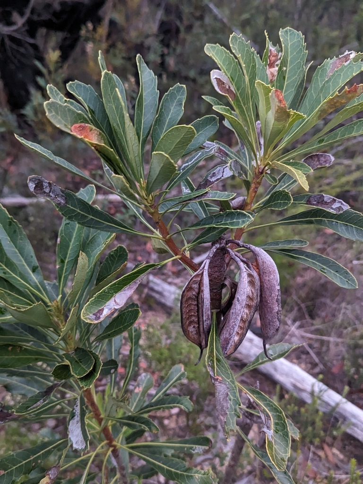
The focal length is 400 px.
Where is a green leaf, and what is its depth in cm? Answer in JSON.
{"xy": [222, 383], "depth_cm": 32.9}
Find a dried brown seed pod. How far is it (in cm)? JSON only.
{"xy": [266, 293], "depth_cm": 34.5}
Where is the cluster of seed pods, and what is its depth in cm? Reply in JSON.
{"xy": [236, 300], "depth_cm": 33.2}
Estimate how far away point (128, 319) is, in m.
0.41
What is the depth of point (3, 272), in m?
0.41
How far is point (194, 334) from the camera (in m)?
0.37
